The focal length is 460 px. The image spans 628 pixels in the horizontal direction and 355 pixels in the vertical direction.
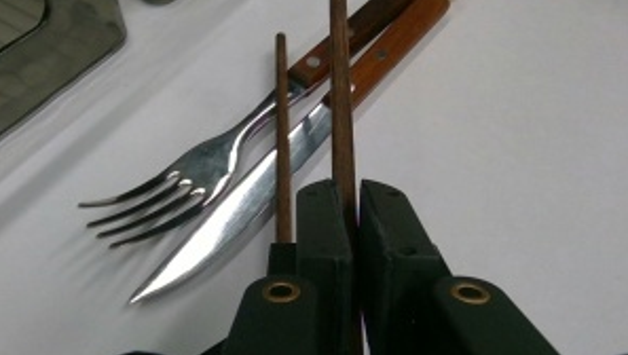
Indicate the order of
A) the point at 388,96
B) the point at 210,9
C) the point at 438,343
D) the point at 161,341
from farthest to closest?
the point at 210,9 > the point at 388,96 > the point at 161,341 > the point at 438,343

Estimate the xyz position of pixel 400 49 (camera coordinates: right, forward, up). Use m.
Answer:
(0.040, 0.213, 0.059)

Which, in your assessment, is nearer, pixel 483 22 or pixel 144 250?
pixel 144 250

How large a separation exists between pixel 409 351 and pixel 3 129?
176 mm

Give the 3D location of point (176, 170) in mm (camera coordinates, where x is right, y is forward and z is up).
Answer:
(-52, 173, 3)

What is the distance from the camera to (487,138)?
0.654 feet

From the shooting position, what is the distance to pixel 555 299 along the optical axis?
0.528 feet

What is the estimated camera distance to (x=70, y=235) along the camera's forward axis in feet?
0.51

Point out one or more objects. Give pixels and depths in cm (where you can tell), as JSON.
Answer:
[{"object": "brown chopstick", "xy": [339, 64]}, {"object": "fork", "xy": [208, 163], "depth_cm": 17.6}]

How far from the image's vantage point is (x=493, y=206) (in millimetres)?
180

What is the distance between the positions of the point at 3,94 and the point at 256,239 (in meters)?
0.11

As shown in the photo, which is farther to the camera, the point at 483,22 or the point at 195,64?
the point at 483,22

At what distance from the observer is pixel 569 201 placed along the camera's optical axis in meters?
0.18

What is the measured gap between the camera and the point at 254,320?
63mm

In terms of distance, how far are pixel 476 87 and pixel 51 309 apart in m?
0.20

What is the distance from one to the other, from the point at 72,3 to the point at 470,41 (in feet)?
0.60

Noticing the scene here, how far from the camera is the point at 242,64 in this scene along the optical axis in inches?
8.27

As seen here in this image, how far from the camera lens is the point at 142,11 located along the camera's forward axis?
0.22m
